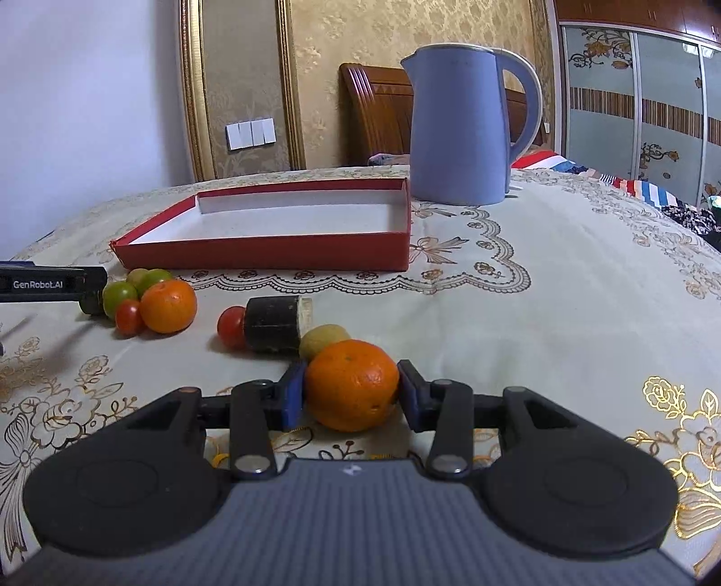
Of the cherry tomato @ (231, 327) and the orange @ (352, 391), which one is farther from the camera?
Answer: the cherry tomato
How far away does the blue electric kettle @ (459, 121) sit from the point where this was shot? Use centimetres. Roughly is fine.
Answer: Depth: 40 centimetres.
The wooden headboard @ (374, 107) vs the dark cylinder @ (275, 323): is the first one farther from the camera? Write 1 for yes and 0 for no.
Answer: 1
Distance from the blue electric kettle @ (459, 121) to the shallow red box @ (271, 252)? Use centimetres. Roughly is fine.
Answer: Straight line: 31 centimetres.
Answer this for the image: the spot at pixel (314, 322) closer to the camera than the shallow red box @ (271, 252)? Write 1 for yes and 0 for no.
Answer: 1
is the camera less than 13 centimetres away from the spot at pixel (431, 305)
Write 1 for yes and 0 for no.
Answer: 0
